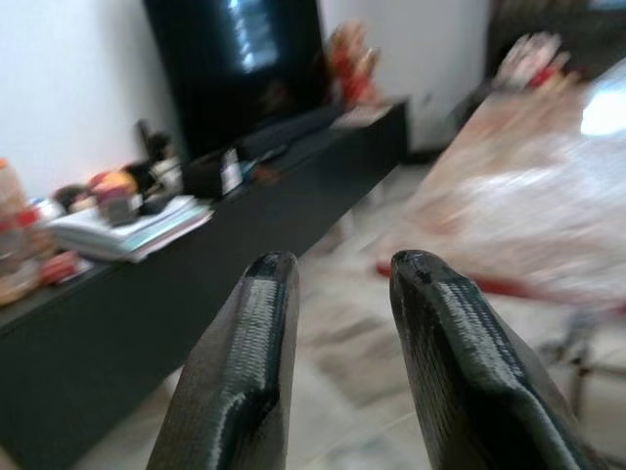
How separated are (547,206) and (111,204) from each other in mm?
826

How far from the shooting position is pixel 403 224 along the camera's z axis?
0.420 meters

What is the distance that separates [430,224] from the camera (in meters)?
0.405

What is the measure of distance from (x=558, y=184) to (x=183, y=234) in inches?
30.18

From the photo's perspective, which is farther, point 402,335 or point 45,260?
point 45,260

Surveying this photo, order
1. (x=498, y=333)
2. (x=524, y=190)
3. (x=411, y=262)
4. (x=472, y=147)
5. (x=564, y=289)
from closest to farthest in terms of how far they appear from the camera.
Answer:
(x=498, y=333) < (x=411, y=262) < (x=564, y=289) < (x=524, y=190) < (x=472, y=147)

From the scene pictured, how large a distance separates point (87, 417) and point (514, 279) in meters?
0.873

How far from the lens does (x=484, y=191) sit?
14.71 inches

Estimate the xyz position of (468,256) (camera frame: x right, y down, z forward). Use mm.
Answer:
(127, 19, 343)

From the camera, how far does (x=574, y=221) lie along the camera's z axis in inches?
12.72

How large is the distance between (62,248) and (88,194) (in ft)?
0.641

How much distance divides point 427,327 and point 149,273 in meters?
0.901

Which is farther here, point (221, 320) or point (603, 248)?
point (603, 248)

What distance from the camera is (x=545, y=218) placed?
332 millimetres

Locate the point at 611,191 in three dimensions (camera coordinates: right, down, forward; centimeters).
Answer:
(23.1, -3.3, 31.9)

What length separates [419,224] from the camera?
412mm

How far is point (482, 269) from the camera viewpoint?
328 mm

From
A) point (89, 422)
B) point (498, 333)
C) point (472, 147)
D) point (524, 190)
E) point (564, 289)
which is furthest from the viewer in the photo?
point (89, 422)

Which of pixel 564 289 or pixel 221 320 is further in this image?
pixel 564 289

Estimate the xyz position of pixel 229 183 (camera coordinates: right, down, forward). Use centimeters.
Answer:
(-24.3, -13.8, 111.1)

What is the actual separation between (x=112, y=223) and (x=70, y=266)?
0.117m

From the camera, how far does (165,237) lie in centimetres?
87.3

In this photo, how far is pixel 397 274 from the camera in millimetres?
92
